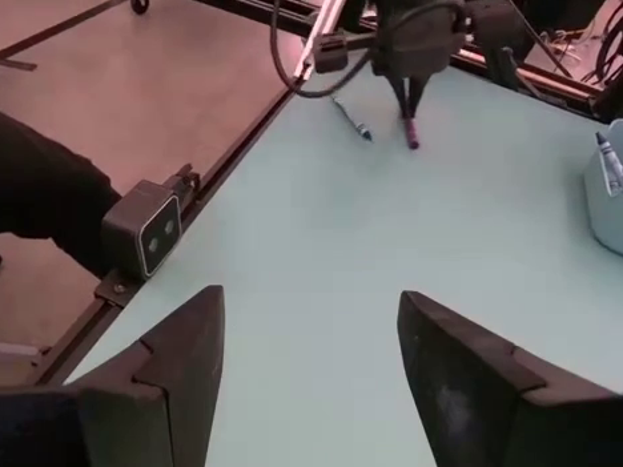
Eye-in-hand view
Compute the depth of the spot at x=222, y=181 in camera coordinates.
Around 360 millimetres.
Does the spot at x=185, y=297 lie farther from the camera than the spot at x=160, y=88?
no
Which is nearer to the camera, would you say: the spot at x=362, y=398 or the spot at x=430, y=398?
The spot at x=430, y=398, by the look of it.
